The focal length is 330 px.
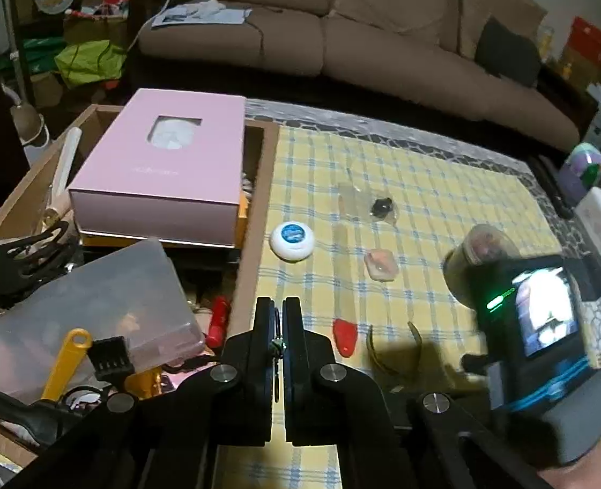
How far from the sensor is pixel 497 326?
0.16m

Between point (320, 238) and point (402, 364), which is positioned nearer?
point (402, 364)

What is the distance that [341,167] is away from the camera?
466 mm

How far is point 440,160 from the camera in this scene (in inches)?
21.53

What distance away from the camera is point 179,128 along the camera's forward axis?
0.26 metres

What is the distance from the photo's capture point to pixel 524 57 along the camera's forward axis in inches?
45.47

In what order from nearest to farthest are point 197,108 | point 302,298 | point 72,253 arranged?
1. point 72,253
2. point 197,108
3. point 302,298

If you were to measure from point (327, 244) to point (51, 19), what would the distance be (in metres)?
1.58

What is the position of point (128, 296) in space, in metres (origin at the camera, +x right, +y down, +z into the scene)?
(-0.103, 0.033, 0.179)

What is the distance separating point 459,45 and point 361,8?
1.738ft

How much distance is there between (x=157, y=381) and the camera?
0.20 m

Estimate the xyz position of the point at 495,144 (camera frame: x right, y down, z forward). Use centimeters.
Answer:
(78.4, -38.2, 111.2)

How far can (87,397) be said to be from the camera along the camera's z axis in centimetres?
16.2

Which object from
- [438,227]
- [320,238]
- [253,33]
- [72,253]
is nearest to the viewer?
[72,253]

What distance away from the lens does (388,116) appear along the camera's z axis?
104.4 cm

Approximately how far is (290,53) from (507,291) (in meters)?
0.96

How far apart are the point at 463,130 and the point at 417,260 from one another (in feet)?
3.06

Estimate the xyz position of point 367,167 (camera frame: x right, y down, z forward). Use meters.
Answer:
(0.102, -0.115, 0.481)

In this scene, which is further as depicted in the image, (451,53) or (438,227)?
(451,53)

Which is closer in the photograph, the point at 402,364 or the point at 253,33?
the point at 402,364

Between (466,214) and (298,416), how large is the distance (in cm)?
47.5

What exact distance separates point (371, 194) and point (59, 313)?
0.39 meters

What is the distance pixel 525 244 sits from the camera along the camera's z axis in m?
0.45
